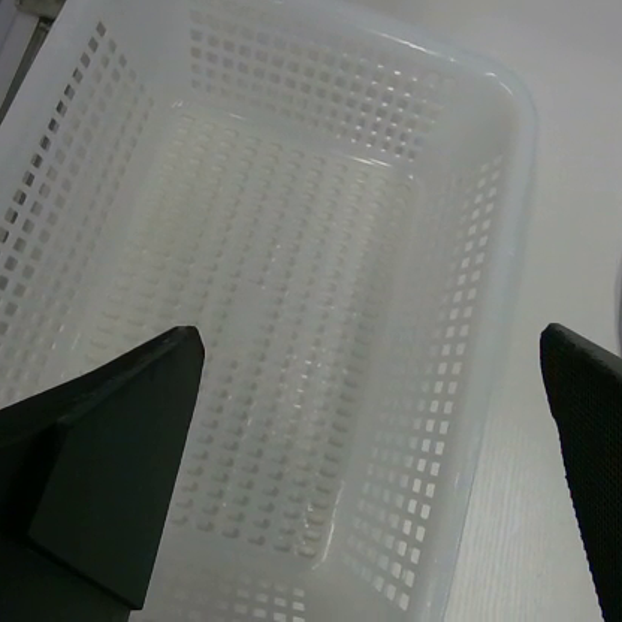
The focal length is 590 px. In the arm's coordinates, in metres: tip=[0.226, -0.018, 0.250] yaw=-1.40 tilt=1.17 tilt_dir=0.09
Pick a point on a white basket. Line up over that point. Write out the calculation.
White basket: pixel (245, 159)
Where the gripper would land: (298, 397)
Offset right in the image ≈ -0.042 m
Offset up in the image ≈ 0.161 m
Image right, in the arm's axes = (cos(yaw), sin(yaw)) = (cos(-1.40), sin(-1.40)) = (0.170, -0.985)
Image up, in the arm's axes = (-sin(yaw), cos(yaw)) = (0.985, 0.170)
Move = offset right × image right + offset up × image up = -0.042 × (0.170, -0.985) + 0.161 × (0.985, 0.170) = (0.151, 0.069) m
New position = tip + move = (0.226, -0.018) + (0.151, 0.069) = (0.377, 0.051) m
Length of the move = √(0.151² + 0.069²) = 0.166 m
Lined up before the move (within 0.02 m)? 0.166 ≥ 0.02, so no
